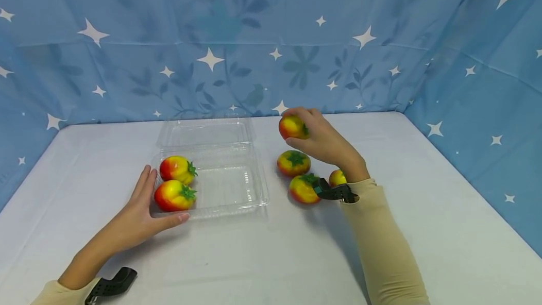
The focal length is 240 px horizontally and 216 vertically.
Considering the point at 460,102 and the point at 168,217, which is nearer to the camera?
the point at 168,217

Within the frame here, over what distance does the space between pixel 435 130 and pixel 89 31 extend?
0.885 meters

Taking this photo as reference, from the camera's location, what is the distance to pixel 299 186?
489mm

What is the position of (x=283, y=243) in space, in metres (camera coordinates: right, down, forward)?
(0.023, 0.187, 0.454)

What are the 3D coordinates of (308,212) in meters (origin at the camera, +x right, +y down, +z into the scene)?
(0.078, 0.139, 0.505)

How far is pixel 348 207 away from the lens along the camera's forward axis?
389 mm

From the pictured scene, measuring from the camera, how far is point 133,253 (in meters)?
0.429

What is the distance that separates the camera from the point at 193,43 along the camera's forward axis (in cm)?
53.6

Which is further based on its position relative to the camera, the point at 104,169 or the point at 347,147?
the point at 104,169

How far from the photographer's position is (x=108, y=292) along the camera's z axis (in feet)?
1.163

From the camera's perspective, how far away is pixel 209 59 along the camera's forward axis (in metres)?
0.574

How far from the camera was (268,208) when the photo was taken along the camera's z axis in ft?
1.663

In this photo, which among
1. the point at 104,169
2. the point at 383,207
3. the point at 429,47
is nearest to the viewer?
the point at 383,207

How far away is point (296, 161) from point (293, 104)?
246 millimetres

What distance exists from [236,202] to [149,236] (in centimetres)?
17.4

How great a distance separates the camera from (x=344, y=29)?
55.4 centimetres

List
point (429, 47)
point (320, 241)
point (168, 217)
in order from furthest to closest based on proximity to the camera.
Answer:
point (429, 47) > point (320, 241) > point (168, 217)

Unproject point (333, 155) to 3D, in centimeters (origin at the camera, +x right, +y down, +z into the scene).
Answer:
(10.1, 0.6, 39.0)

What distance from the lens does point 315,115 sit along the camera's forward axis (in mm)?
447

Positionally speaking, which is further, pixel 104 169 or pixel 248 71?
pixel 248 71

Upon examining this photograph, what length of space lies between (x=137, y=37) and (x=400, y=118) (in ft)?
2.509

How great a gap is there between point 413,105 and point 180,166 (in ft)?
2.363

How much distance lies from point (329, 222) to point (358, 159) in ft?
0.583
